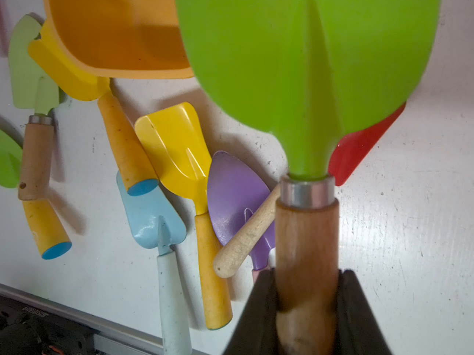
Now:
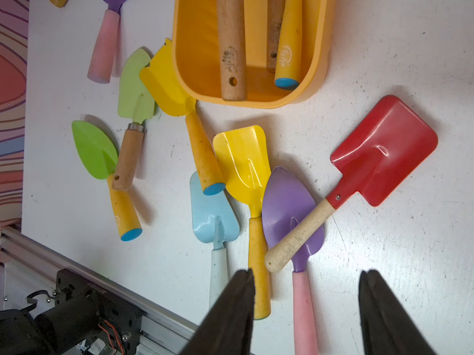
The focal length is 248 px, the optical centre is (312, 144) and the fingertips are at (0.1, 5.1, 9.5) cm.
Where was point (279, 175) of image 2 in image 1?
[221, 161]
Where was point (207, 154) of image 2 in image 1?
[128, 146]
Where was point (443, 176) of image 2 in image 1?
[414, 142]
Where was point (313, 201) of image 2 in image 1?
[266, 187]
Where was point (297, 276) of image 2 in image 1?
[258, 274]
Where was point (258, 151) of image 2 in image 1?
[194, 134]
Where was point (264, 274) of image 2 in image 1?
[218, 278]
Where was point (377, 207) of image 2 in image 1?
[341, 186]
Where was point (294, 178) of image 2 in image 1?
[240, 163]
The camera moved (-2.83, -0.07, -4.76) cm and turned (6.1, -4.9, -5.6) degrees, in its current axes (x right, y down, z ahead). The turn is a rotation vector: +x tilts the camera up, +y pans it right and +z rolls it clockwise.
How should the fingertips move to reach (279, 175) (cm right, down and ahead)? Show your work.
Same point in image 1: (221, 161)
Lens distortion: small
With the camera's turn undone = (221, 161) rotated by (-6.1, 4.9, 5.6) degrees = (241, 179)
Disparity in x = 241 - 279 = -38 px
Pixels from centre = 241 - 312 = -71 px
Depth = (focal length * move right - pixels from centre * move ahead) / disparity = (248 * (-2.83) - (-71) * (-4.76)) / (-38) = (-701.84 - 337.96) / (-38) = -1039.8 / (-38) = 27.4 cm
Right of the camera ~ -3.7 cm
Down from the camera ~ 3.2 cm
From the fingertips = (right, down, depth) - fingertips = (-3.7, 3.2, 27.4) - (0.1, 5.1, 9.5) = (-3.8, -1.9, 17.9) cm
Between the fingers? no
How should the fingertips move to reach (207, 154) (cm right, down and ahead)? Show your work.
Same point in image 1: (128, 146)
Lens distortion: small
With the camera's turn undone = (128, 146) rotated by (-6.1, 4.9, 5.6) degrees = (158, 156)
Disparity in x = 158 - 207 = -49 px
Pixels from centre = 158 - 312 = -154 px
Depth = (focal length * move right - pixels from centre * move ahead) / disparity = (248 * (-2.83) - (-154) * (-4.76)) / (-49) = (-701.84 - 733.04) / (-49) = -1434.88 / (-49) = 29.3 cm
Right of the camera = (x - centre x) * depth / focal length = (207 - 312) * 29.3 / 248 = -12.4 cm
Down from the camera = (y - centre y) * depth / focal length = (154 - 144) * 29.3 / 248 = 1.2 cm
From the fingertips = (right, down, depth) - fingertips = (-12.4, 1.2, 29.3) - (0.1, 5.1, 9.5) = (-12.5, -3.9, 19.8) cm
Between the fingers? no
